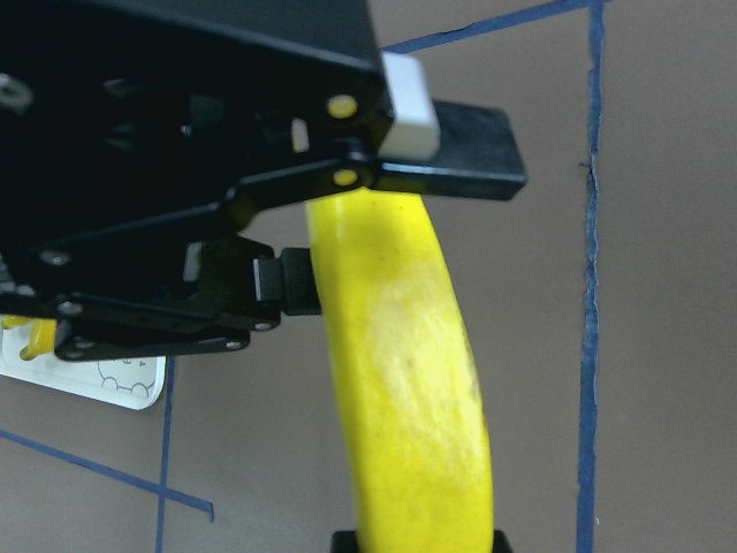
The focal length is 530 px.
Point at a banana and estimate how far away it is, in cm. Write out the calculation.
Pixel: (405, 383)
Edge pixels: (334, 386), (474, 363)
Span in pixels = √((474 - 334)² + (386 - 363)²) = 142 px
Physical span ≈ 3.3 cm
Depth = focal length × physical span / span in pixels = 530 × 3.3 / 142 = 12.3 cm
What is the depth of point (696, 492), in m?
0.291
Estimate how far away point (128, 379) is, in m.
0.571
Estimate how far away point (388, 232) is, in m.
0.129
